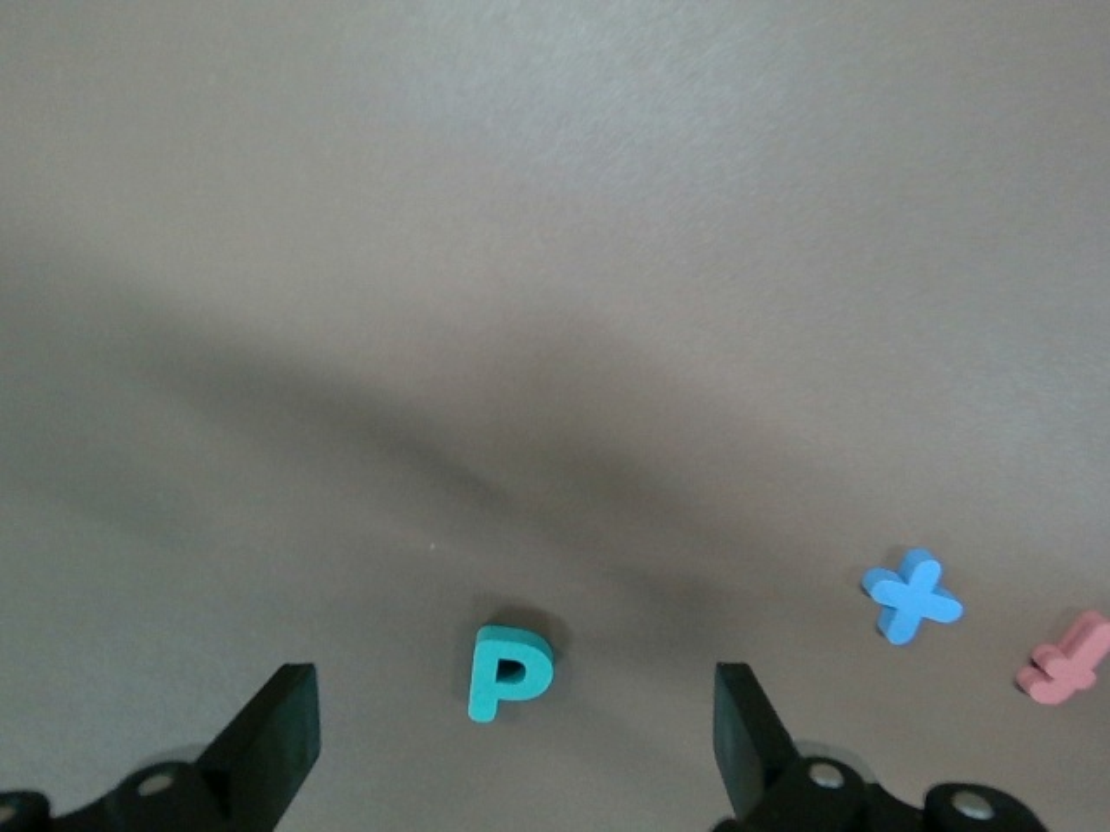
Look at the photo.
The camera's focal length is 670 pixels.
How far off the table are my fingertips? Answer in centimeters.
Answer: The tips are 4.6 centimetres up.
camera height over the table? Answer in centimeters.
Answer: The camera is at 18.6 centimetres.
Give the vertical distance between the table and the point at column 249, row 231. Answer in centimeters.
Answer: It's 0.0 centimetres up.
